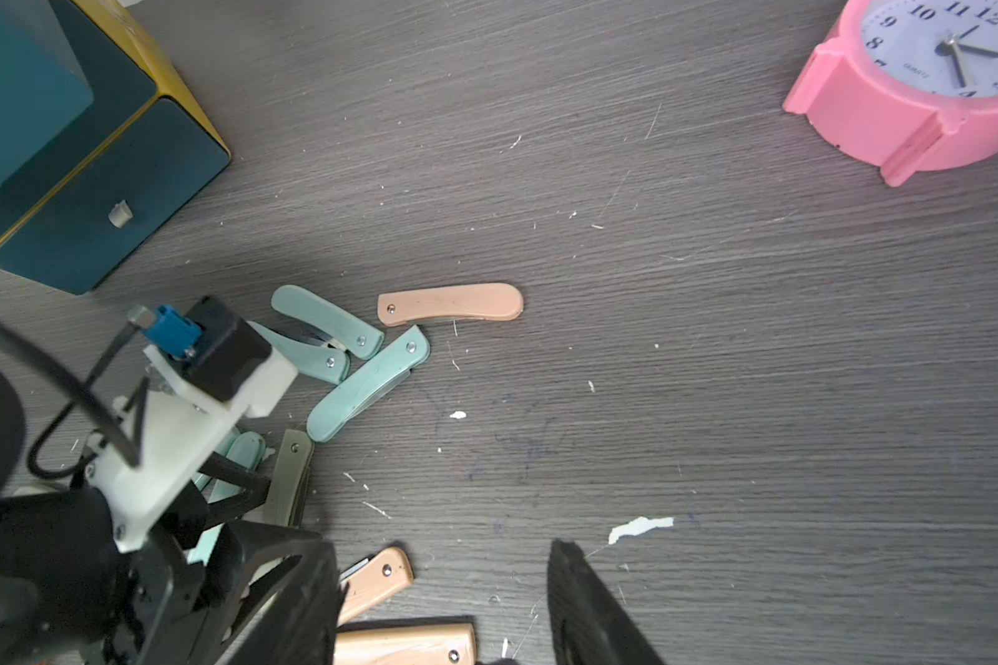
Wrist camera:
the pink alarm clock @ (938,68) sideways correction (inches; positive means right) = 9.0
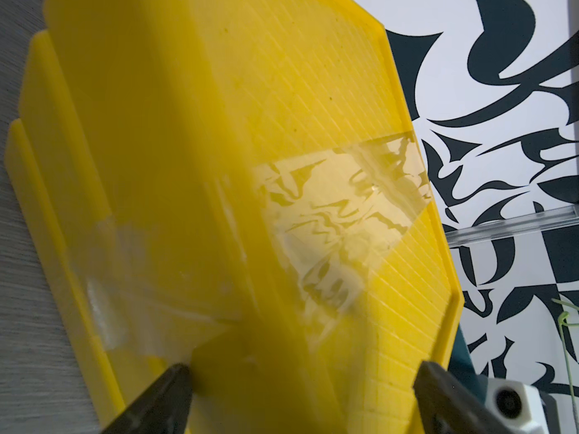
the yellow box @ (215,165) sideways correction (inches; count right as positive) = -0.8
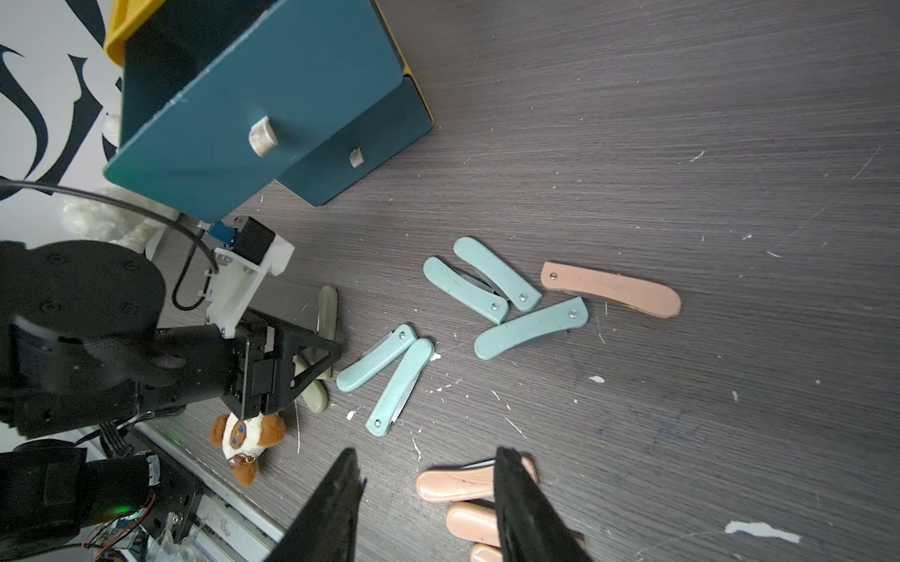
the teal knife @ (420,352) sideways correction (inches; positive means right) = -0.7
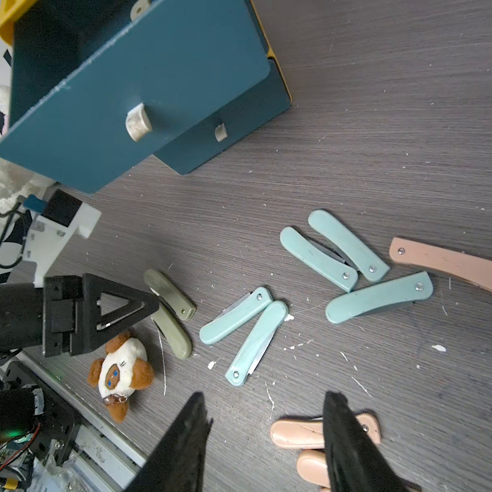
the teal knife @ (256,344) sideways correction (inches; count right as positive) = -0.7
